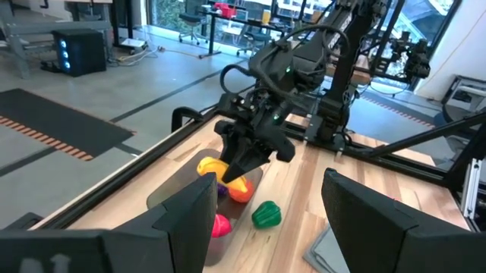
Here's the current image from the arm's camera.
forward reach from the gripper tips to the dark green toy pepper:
276 mm
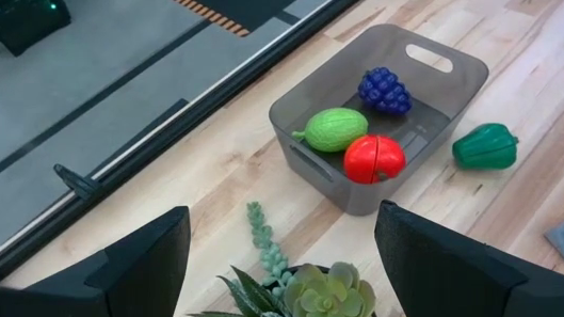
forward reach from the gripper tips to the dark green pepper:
224 mm
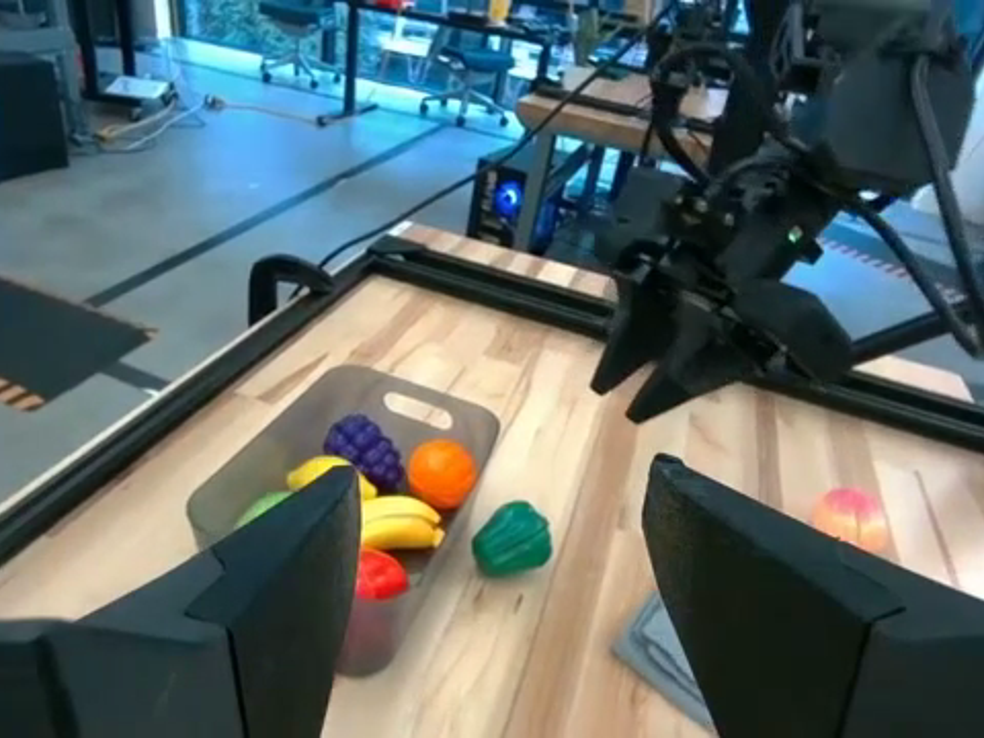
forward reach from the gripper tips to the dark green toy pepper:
285 mm
